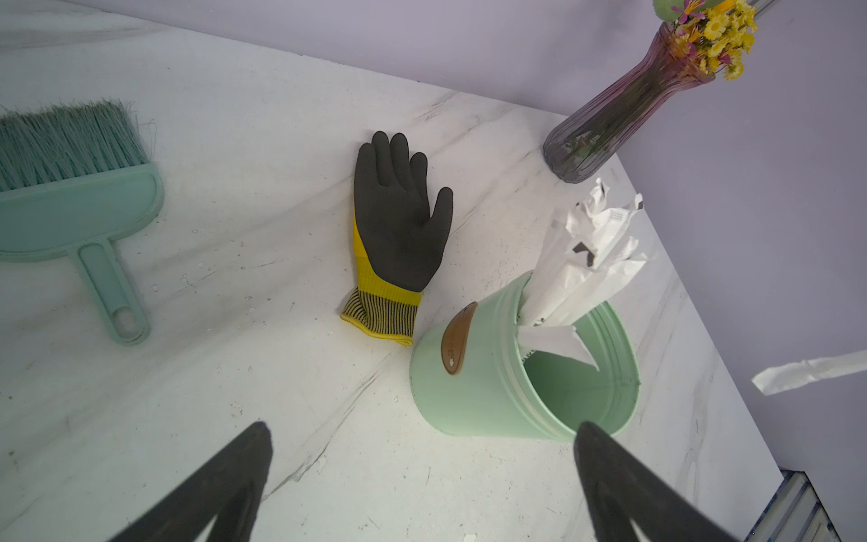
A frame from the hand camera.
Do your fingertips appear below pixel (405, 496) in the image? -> No
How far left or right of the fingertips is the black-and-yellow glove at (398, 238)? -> Left: 3.0 cm
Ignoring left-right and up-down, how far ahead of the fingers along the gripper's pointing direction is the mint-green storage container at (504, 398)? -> 7.0 cm
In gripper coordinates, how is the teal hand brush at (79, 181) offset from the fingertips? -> Left: 26.5 cm, up: 3.8 cm and forward: 17.3 cm
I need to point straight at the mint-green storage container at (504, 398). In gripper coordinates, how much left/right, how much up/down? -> Right: 4.8 cm and down: 6.3 cm
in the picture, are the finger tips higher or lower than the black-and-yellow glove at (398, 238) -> Lower
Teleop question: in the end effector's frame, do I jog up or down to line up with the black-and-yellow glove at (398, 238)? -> Down
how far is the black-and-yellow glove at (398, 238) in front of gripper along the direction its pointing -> 24.7 cm
